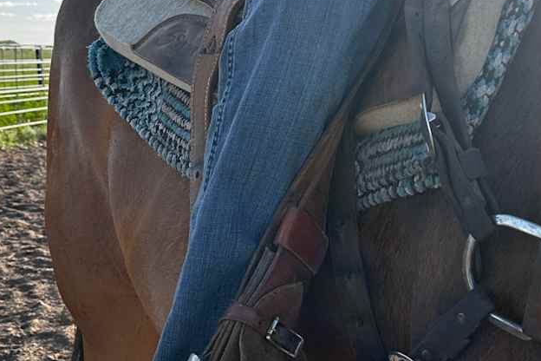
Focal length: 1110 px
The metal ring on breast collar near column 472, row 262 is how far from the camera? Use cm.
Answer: about 95.8 centimeters
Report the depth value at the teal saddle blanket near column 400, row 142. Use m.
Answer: about 1.038 meters
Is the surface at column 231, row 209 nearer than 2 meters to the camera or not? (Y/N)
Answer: Y
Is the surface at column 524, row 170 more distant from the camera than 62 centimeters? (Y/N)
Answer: Y
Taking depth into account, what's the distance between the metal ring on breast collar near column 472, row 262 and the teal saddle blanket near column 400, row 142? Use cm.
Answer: about 15.4 centimeters
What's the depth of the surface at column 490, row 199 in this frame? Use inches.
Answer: about 37.1 inches
